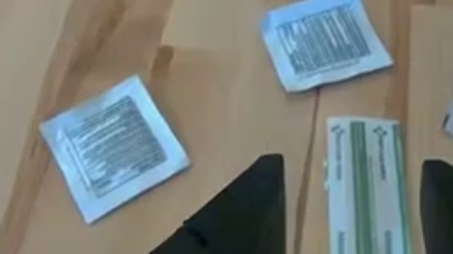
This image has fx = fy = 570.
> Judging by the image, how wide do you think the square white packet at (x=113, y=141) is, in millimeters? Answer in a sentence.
The width across the square white packet at (x=113, y=141) works out to 50 millimeters.
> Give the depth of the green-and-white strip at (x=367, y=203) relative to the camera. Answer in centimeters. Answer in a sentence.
Measured from the camera, the green-and-white strip at (x=367, y=203) is 25.1 centimeters away.
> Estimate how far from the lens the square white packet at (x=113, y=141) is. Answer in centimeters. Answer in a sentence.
The camera sees the square white packet at (x=113, y=141) at a depth of 26.7 centimeters.
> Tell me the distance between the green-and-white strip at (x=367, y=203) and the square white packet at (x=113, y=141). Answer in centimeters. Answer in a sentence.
The Euclidean distance from the green-and-white strip at (x=367, y=203) to the square white packet at (x=113, y=141) measures 12.1 centimeters.
